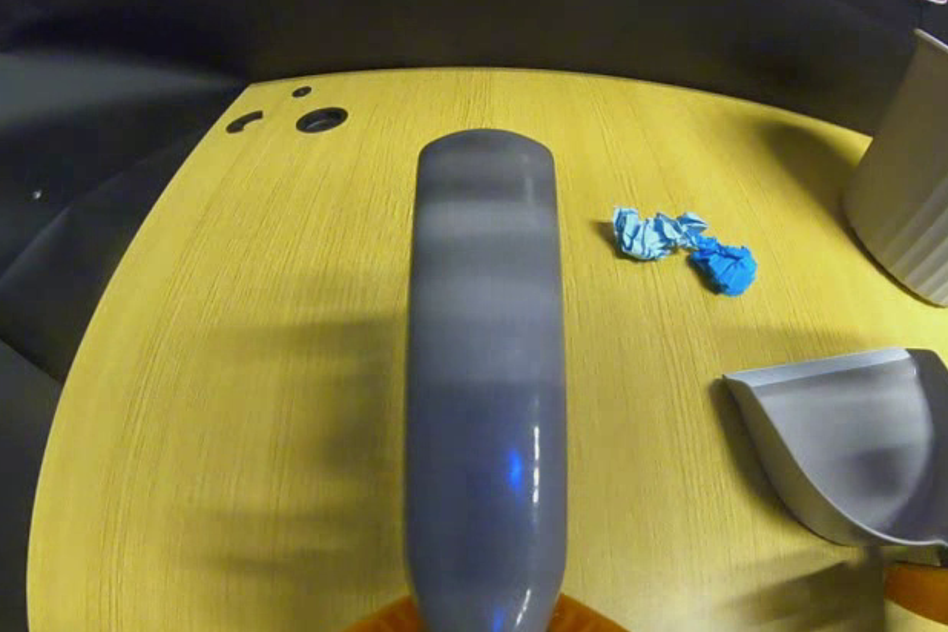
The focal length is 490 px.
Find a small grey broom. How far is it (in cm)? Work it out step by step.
Pixel: (485, 379)
Opposite edges: (405, 522), (566, 522)
Size in the image = 566 - 405 = 161 px
Real size ≈ 3.7 cm
Distance = focal length · real size / size in the image = 490 · 3.7 / 161 = 11.3 cm
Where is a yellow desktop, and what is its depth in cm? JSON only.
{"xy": [230, 425], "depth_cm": 25.3}
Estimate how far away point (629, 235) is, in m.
0.333
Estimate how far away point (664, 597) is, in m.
0.217
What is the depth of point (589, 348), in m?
0.295
